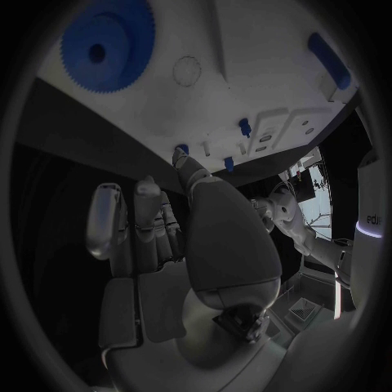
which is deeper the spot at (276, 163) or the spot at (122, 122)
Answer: spot at (276, 163)
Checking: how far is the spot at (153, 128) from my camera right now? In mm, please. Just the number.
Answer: 118
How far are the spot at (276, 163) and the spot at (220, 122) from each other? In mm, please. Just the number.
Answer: 366
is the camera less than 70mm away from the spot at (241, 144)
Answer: no
